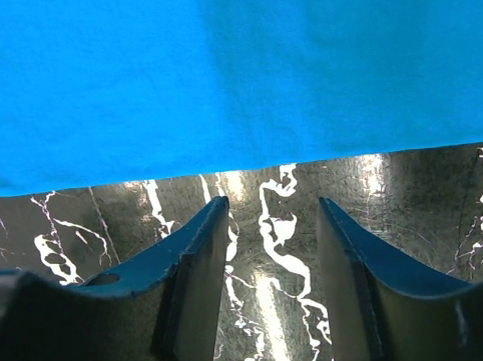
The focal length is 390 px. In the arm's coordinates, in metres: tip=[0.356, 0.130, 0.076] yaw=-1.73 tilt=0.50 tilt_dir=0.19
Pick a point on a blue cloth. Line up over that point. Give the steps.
Blue cloth: at (147, 44)
Where the gripper would land: (294, 147)
Error right in the image: about -0.073 m
Error up in the image: about 0.052 m
Image right, in the arm's axes = (cos(yaw), sin(yaw)) = (cos(-1.73), sin(-1.73)) = (-0.159, -0.987)
Image up, in the arm's axes = (-sin(yaw), cos(yaw)) = (0.987, -0.159)
Move = error right * image right + error up * image up = -0.073 * (-0.159, -0.987) + 0.052 * (0.987, -0.159) = (0.063, 0.064) m
Target = tip + move = (0.356, 0.130) + (0.063, 0.064) = (0.419, 0.194) m
Distance to move = sqrt(0.063^2 + 0.064^2) = 0.090 m
Already lined up (within 0.02 m)? 0.090 >= 0.02, so no
